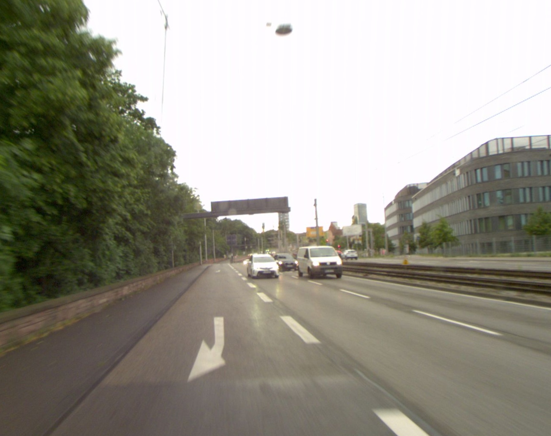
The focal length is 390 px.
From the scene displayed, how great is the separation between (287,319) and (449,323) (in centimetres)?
360

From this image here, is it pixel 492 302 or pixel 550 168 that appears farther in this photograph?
pixel 550 168

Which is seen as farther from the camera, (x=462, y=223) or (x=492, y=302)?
(x=462, y=223)

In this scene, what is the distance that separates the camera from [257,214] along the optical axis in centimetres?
3796

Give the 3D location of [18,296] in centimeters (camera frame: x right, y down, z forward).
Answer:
(-655, 195, 885)

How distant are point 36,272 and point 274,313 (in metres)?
6.82

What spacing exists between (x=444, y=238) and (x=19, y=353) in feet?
187

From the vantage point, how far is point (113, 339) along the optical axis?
7.21 m

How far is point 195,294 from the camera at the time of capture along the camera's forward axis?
16356mm

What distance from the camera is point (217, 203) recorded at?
1492 inches

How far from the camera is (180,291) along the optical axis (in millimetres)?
17383

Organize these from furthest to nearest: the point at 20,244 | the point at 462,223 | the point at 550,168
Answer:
1. the point at 462,223
2. the point at 550,168
3. the point at 20,244

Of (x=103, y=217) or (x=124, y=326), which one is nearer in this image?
(x=124, y=326)

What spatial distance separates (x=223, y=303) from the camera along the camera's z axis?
13411 mm

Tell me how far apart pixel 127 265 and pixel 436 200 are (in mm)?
73445

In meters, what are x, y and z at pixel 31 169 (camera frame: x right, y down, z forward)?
(-6.42, -1.27, 9.52)

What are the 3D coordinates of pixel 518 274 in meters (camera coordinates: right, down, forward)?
(11.43, 2.84, 20.65)

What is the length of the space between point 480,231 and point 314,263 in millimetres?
47301

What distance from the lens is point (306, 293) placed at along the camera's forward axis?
629 inches

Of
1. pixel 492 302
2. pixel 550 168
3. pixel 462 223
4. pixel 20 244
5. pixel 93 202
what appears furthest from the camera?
pixel 462 223

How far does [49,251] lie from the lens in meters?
9.90

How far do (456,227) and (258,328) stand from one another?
68.0m

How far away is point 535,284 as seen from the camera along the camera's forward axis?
15752 mm
